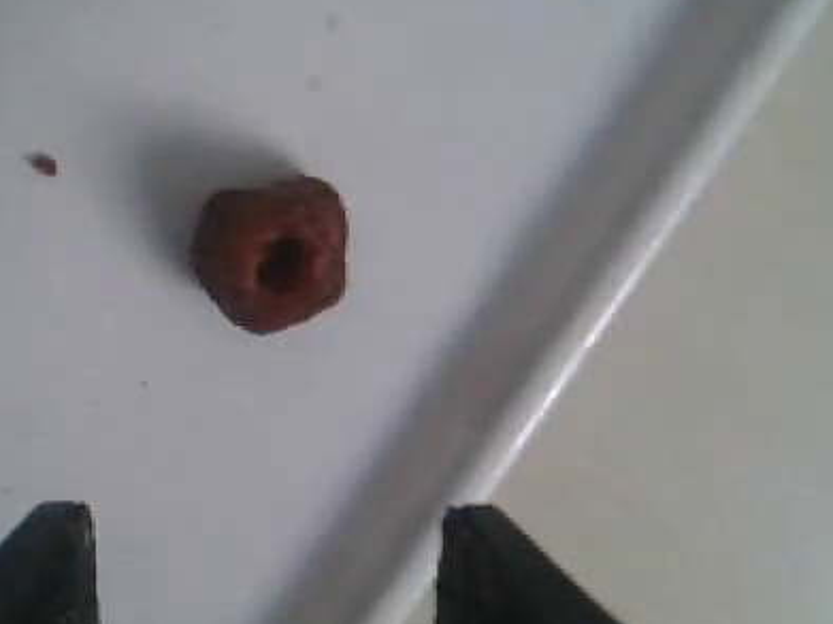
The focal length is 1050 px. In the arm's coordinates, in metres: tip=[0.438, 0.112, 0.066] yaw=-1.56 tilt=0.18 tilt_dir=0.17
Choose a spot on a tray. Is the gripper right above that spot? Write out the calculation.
Tray: pixel (510, 26)
Where the gripper would land: (269, 371)
Error right in the picture ~ 0.044 m
Error up in the picture ~ 0.067 m
Picture right, in the arm's axes = (cos(yaw), sin(yaw)) = (cos(-1.56), sin(-1.56)) = (0.011, -1.000)
Picture up, in the arm's axes = (-sin(yaw), cos(yaw)) = (1.000, 0.011)
Move = error right * picture right + error up * picture up = 0.044 * (0.011, -1.000) + 0.067 * (1.000, 0.011) = (0.067, -0.043) m
Goal = tip + move = (0.438, 0.112) + (0.067, -0.043) = (0.505, 0.069) m
Distance to move = sqrt(0.067**2 + (-0.043)**2) = 0.080 m
Lined up (within 0.02 m)? 0.080 >= 0.02, so no
